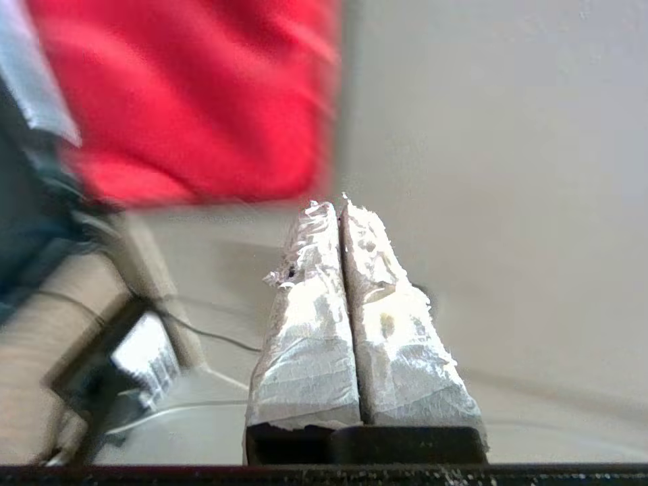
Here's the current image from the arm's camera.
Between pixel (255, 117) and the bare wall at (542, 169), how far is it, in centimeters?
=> roughly 17.5 cm
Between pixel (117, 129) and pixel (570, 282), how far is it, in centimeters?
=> roughly 32.2 cm
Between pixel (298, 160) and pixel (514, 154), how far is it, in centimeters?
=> roughly 13.4 cm
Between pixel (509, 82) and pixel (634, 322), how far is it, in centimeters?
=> roughly 19.4 cm
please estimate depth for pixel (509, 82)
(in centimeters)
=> roughly 23.4 cm
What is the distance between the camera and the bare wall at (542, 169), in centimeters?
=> roughly 25.9 cm
